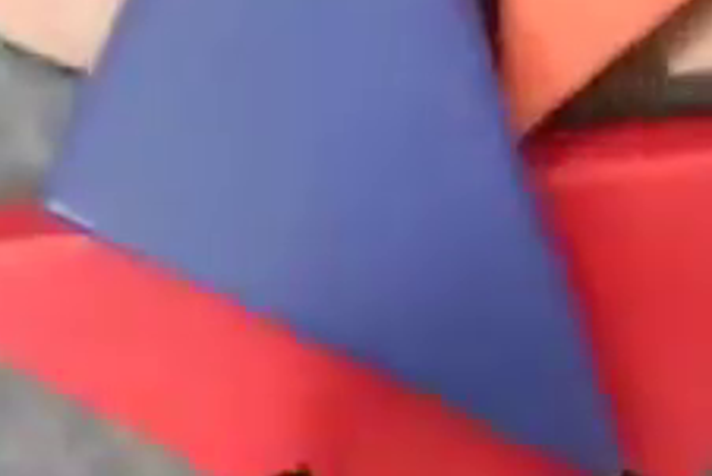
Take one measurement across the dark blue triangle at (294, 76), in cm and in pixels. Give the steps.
True size ≈ 3.4 cm
Endpoints: (56, 153), (480, 17)
Size in pixels = √((480 − 56)² + (153 − 17)²) = 445 px
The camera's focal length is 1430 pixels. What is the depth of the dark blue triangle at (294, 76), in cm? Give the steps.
Distance = focal length × true size / size in pixels = 1430 × 3.4 / 445 = 10.9 cm
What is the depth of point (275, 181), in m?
0.111
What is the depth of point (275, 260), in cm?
11.4
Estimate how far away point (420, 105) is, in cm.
10.8
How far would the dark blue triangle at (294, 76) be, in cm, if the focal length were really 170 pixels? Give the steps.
Distance = focal length × true size / size in pixels = 170 × 3.4 / 445 = 1.3 cm
